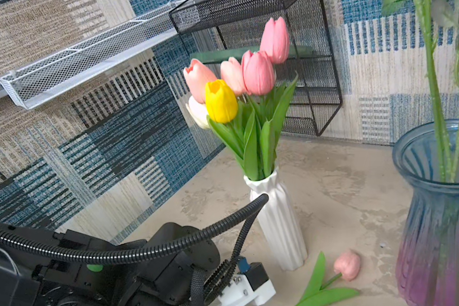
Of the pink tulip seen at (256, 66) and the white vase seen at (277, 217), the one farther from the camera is the white vase.
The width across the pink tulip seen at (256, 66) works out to 3.5 cm.
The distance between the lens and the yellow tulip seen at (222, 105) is 31.0 cm.
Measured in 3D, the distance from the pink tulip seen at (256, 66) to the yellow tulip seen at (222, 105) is 5.5 cm.
